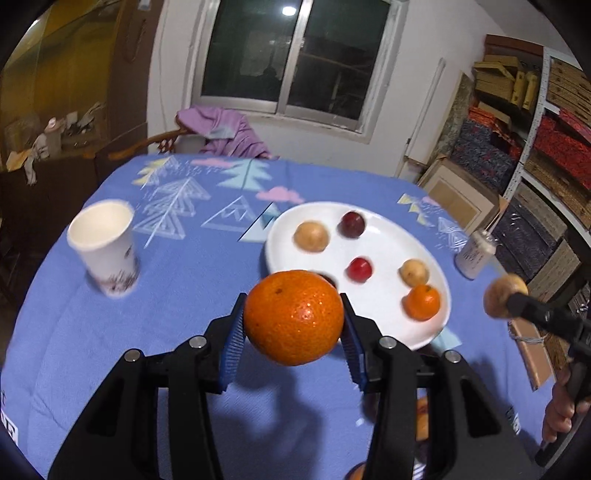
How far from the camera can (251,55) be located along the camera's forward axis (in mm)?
992

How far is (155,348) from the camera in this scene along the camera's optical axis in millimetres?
165

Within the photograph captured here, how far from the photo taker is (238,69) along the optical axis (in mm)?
1043

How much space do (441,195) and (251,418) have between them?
154.1 centimetres

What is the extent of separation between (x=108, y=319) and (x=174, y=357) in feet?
0.600

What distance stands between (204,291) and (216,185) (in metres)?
0.236

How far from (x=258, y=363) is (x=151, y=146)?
4.439 ft

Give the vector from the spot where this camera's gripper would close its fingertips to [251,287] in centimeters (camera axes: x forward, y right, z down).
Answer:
(11.7, -4.5, 1.4)

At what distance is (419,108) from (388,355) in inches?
64.36

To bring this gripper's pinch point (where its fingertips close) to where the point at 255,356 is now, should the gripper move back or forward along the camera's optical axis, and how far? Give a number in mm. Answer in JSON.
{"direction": "forward", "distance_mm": 57}

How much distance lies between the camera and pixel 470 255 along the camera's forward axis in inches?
13.18

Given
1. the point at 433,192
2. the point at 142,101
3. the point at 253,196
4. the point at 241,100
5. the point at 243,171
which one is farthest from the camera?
the point at 433,192

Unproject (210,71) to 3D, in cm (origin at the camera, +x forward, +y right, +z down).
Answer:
(101.6, -49.4, -104.0)

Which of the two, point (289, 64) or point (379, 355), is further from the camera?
point (289, 64)

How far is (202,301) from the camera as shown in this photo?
0.716 feet

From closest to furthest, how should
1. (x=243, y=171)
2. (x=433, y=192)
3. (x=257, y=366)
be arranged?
(x=257, y=366) < (x=243, y=171) < (x=433, y=192)

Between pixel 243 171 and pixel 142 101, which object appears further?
pixel 142 101

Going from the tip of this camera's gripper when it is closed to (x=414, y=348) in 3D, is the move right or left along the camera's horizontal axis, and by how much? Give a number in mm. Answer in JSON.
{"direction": "right", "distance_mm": 118}

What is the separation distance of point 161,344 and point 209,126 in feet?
3.214

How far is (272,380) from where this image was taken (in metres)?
0.173

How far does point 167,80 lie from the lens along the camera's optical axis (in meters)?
0.875

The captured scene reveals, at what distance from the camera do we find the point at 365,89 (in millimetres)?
1180

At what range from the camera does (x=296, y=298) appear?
94mm

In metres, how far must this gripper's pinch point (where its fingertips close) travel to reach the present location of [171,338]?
0.134

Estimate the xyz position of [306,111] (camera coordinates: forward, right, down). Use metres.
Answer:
(1.242, 0.087, -0.821)

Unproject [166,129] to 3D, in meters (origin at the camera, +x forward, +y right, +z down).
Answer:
(1.069, -0.740, -0.675)

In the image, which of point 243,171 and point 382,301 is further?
point 243,171
